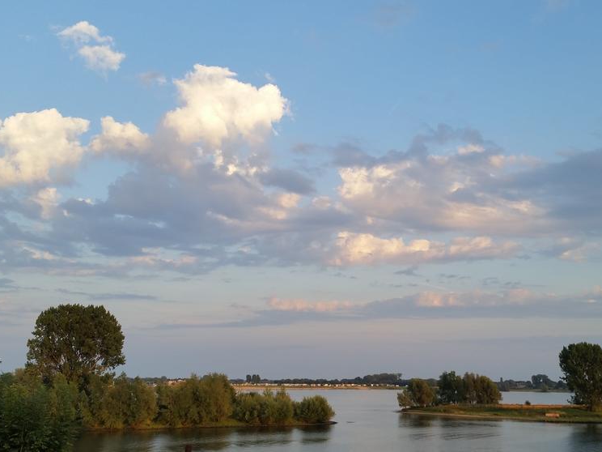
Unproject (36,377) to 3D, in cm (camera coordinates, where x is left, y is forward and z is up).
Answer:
(3266, 7968, -1856)

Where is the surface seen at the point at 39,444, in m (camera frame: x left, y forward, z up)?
(10.94, 27.02, -9.06)

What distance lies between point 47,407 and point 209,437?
53.2 metres

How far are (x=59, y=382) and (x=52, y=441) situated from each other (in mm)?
50099

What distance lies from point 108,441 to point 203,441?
10771 millimetres

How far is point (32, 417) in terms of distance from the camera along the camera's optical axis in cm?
2738

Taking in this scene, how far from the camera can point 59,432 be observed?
2844 centimetres

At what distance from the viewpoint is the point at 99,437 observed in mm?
78431

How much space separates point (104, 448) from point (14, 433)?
139 ft

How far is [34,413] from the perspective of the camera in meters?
27.5

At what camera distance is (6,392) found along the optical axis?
27.3 meters

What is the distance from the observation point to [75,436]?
30.5m

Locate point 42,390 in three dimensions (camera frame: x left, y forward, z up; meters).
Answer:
(11.39, 28.49, -7.21)

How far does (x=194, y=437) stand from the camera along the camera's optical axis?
7885 centimetres

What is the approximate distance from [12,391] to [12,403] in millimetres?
592

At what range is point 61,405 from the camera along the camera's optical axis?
2940 cm

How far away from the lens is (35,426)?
27.3 m
